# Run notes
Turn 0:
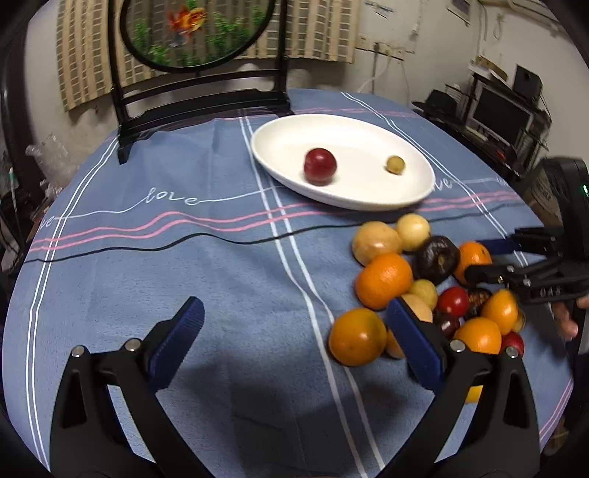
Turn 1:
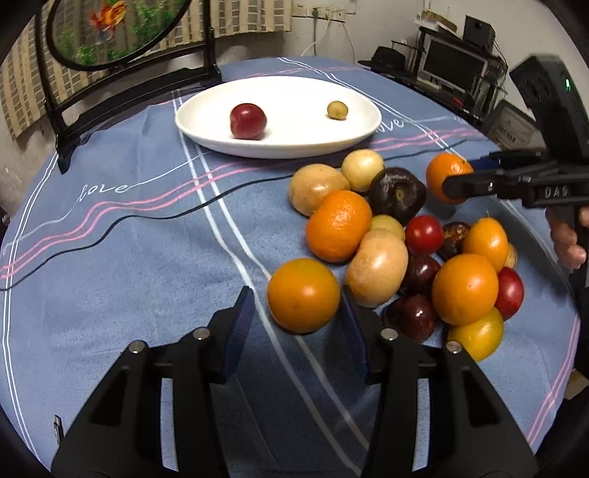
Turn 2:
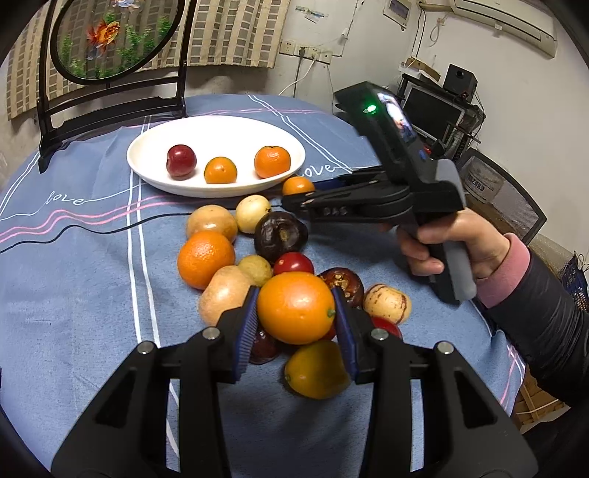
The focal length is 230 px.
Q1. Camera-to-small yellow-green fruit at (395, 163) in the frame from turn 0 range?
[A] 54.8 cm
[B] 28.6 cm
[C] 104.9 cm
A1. [B]

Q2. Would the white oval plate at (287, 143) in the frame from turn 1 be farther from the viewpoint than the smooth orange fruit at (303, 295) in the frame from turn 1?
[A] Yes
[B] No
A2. [A]

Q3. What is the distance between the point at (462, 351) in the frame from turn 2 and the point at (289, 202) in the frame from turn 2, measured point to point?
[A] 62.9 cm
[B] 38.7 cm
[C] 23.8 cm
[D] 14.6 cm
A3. [C]

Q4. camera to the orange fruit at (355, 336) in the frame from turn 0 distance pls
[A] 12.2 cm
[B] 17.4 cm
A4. [A]

